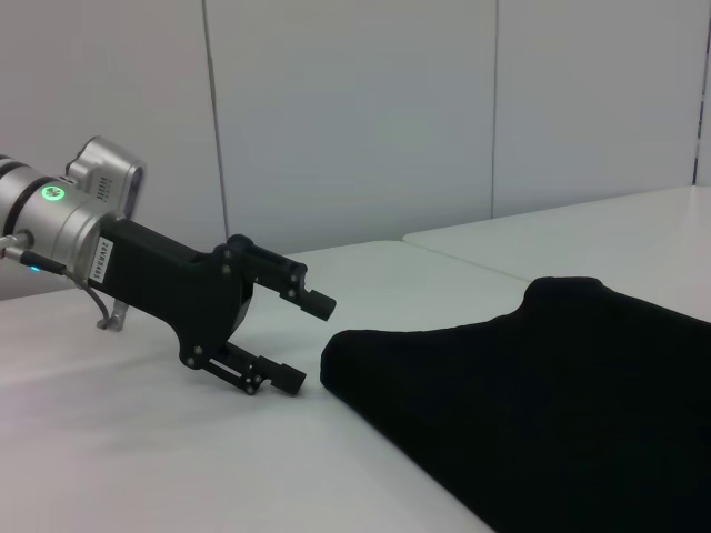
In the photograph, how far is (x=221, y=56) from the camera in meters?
0.772

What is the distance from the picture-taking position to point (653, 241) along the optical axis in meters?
0.806

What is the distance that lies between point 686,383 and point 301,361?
25.8 centimetres

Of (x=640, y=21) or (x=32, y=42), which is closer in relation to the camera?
(x=32, y=42)

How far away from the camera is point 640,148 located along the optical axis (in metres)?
1.089

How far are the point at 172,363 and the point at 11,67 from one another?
1.290 feet

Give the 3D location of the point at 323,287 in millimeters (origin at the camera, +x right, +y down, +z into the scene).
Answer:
(-39, 19, 678)

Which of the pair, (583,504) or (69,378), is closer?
(583,504)

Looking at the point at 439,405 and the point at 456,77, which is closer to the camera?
the point at 439,405

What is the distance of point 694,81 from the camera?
1.097 metres

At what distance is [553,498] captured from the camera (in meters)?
0.317

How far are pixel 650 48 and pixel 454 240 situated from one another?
0.479m

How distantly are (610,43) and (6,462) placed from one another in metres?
0.955

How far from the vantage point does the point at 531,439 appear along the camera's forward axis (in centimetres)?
36.9

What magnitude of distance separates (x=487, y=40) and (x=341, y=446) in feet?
2.303

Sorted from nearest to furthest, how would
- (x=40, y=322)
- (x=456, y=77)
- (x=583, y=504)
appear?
(x=583, y=504), (x=40, y=322), (x=456, y=77)

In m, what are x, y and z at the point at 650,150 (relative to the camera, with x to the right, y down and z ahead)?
(0.466, -0.191, 1.099)

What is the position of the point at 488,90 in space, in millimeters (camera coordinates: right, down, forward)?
(175, -247, 940)

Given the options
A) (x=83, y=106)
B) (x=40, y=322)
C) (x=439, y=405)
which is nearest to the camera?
(x=439, y=405)

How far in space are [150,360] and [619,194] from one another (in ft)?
2.766

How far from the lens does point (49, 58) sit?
69.8 centimetres

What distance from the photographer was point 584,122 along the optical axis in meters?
1.029

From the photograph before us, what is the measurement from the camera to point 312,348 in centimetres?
52.0
